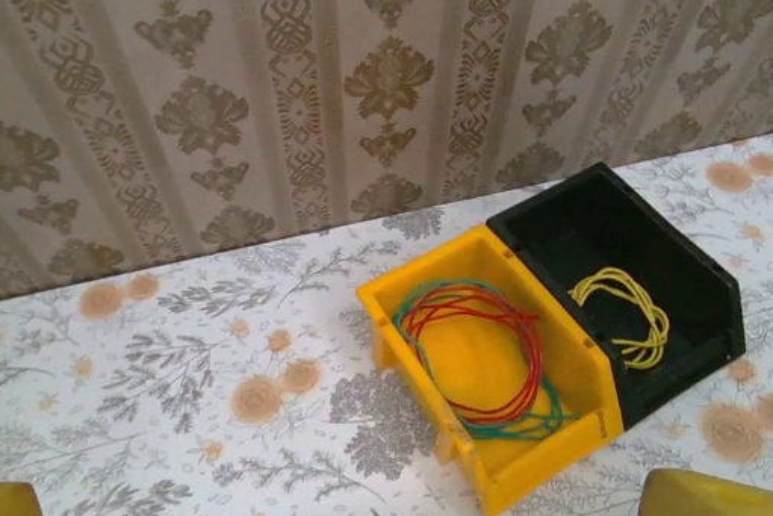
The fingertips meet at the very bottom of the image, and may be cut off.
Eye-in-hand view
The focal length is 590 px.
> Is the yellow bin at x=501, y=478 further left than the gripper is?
No
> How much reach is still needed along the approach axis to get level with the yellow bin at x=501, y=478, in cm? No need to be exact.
The yellow bin at x=501, y=478 is 23 cm ahead.
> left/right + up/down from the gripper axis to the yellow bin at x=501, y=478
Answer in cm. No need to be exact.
It's 12 cm to the right and 22 cm down in the gripper's frame.
